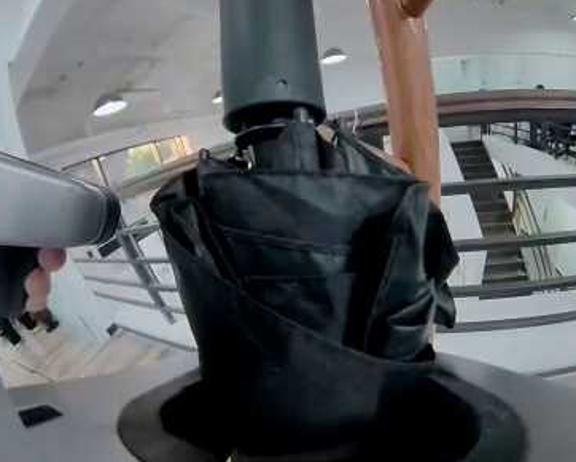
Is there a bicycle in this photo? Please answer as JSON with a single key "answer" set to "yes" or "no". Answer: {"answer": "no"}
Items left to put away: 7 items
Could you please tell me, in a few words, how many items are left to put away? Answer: 7 items
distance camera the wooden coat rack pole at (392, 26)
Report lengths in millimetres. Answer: It's roughly 107 mm from the lens.
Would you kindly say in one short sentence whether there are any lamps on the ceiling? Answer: Yes, there are lamps on the ceiling.
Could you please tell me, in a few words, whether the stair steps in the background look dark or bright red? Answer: They look dark.
